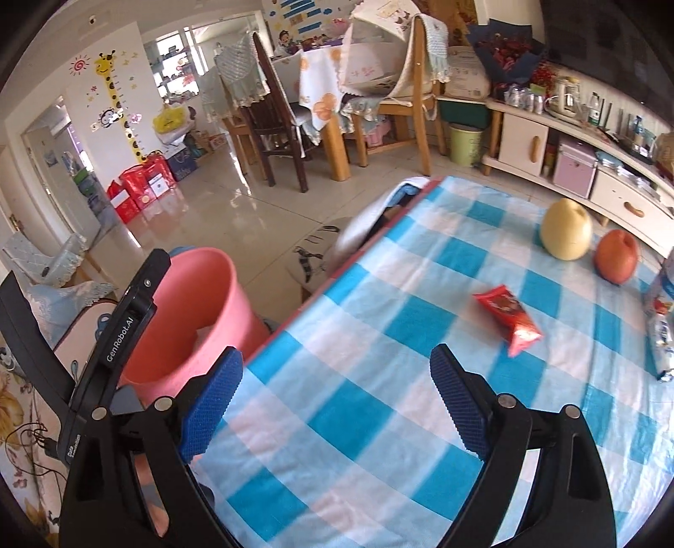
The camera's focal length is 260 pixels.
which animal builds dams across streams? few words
The beaver
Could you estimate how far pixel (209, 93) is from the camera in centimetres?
About 123.9 cm
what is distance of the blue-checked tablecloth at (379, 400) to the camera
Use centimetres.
About 20.6 cm
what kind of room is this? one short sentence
It looks like a living and dining area in a home.
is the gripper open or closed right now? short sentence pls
The gripper is open.
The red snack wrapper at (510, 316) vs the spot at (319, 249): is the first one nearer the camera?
Yes
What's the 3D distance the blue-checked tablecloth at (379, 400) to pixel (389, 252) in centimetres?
About 18.1 cm
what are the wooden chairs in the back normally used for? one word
Sitting
